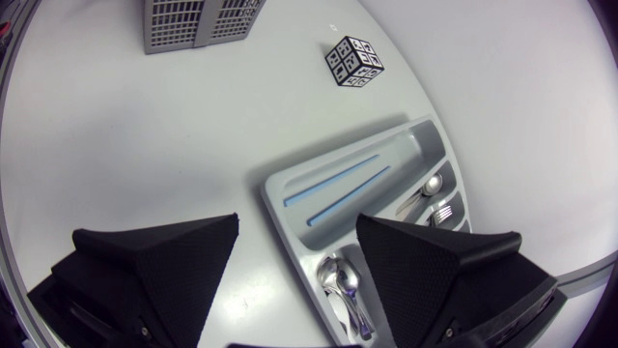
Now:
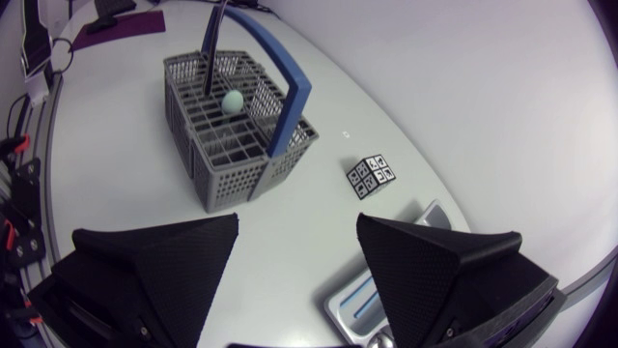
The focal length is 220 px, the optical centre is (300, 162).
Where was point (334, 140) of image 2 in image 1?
[314, 24]
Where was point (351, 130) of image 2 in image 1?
[339, 25]
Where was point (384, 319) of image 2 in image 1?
[348, 236]
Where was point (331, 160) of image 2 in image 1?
[309, 39]
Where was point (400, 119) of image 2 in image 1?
[398, 39]
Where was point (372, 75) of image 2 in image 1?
out of view
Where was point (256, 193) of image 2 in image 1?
[201, 39]
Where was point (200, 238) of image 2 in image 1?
on the gripper
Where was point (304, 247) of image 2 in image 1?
[251, 111]
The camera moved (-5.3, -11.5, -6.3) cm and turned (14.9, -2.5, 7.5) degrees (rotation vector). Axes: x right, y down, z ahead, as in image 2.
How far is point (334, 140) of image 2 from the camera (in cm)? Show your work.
Match in image 1: (314, 24)
Lens distortion: too large to triangulate
Depth by eye ≈ 48.7 cm
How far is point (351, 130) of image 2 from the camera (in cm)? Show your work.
Match in image 1: (339, 25)
Lens distortion: too large to triangulate
Depth by eye ≈ 53.9 cm
